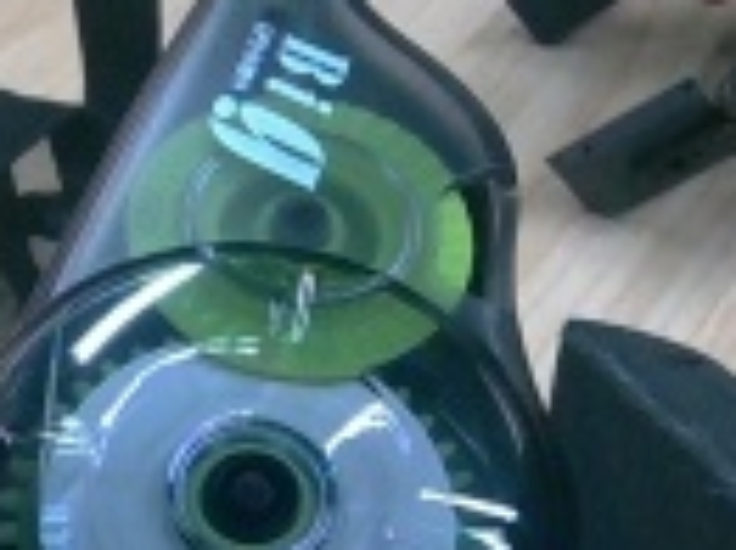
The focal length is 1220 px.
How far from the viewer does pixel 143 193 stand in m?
0.100

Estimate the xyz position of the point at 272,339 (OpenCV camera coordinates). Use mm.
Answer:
(-8, 5, 96)

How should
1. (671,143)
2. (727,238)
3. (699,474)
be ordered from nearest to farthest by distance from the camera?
(699,474)
(671,143)
(727,238)

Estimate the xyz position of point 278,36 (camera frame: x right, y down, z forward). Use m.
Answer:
(-0.008, -0.021, 0.112)

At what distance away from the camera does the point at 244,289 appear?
0.317 ft

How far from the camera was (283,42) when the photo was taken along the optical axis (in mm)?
111

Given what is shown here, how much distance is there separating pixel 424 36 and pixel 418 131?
287 mm

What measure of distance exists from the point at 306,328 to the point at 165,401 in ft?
0.041

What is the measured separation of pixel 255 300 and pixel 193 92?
2.2 cm

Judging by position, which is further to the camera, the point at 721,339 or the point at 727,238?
the point at 727,238

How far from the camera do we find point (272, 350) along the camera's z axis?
0.095m

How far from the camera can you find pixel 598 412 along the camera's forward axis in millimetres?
98

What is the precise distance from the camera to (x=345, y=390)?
95mm

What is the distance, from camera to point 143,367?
3.66 inches

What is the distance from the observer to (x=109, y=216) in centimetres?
10.0

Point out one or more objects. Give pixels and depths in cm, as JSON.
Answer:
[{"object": "correction tape dispenser", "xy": [255, 463], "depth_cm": 9.2}]

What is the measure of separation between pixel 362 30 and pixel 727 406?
4.7 cm
